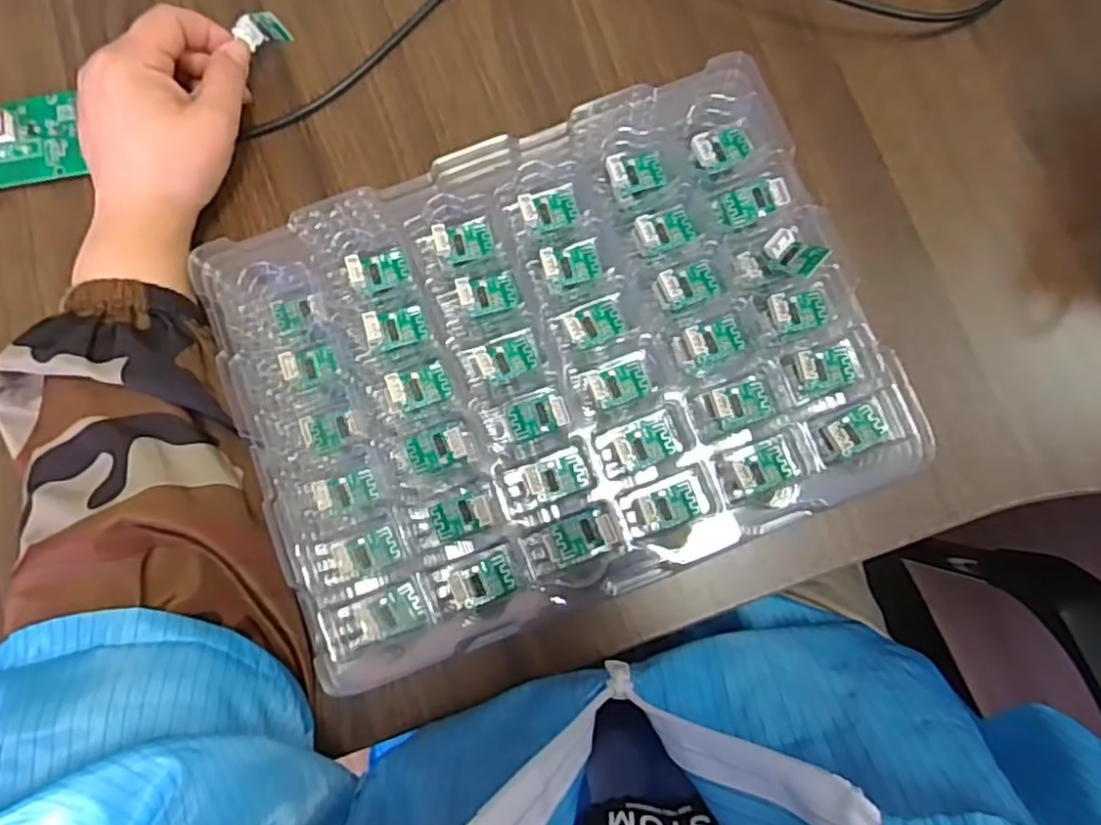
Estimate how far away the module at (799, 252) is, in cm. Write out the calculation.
Edge pixels: (763, 252), (832, 252)
Real span ≈ 3.2 cm
Span in the image = 832 - 763 = 69 px
Focal length ≈ 700 px
Distance = focal length * real span / span in the image = 700 * 3.2 / 69 = 32.5 cm
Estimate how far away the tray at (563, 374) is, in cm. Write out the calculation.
Edge pixels: (259, 477), (840, 257)
Real span ≈ 29.8 cm
Span in the image = sqrt((840 - 259)^2 + (477 - 257)^2) = 621 px
Distance = focal length * real span / span in the image = 700 * 29.8 / 621 = 33.6 cm
